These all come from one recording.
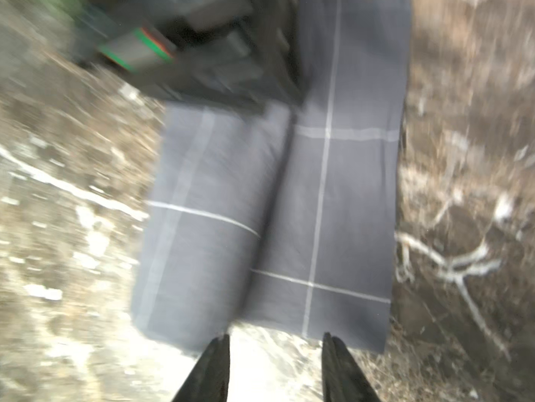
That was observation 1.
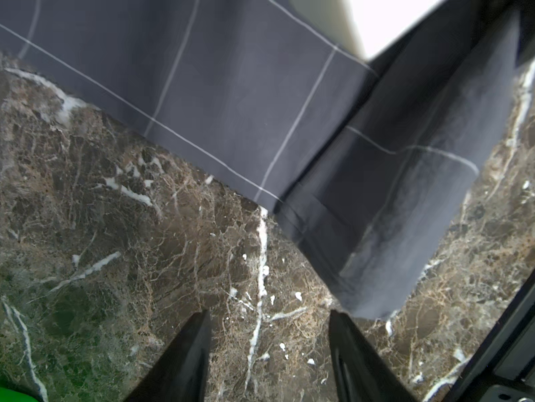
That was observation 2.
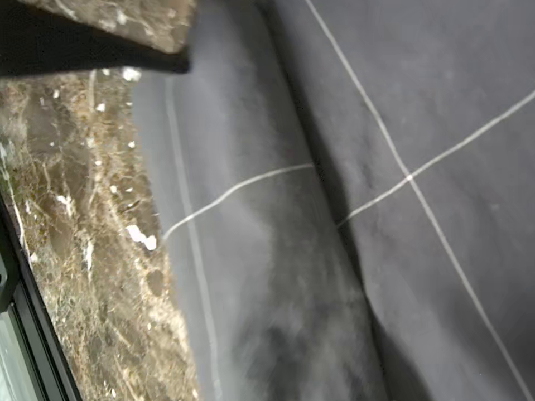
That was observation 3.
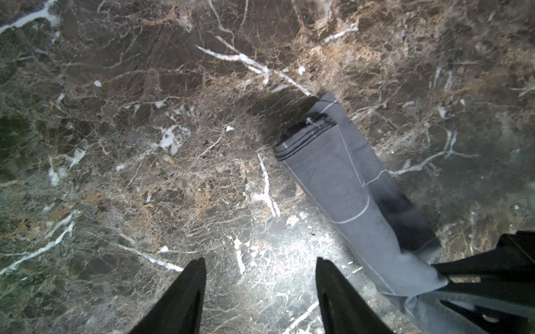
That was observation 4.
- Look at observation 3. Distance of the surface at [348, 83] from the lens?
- 14.7 cm
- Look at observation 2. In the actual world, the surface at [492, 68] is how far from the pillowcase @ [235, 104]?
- 12.5 cm
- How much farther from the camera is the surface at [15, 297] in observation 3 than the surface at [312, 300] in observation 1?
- 23.3 cm
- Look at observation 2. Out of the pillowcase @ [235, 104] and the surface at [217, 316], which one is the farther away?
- the surface at [217, 316]
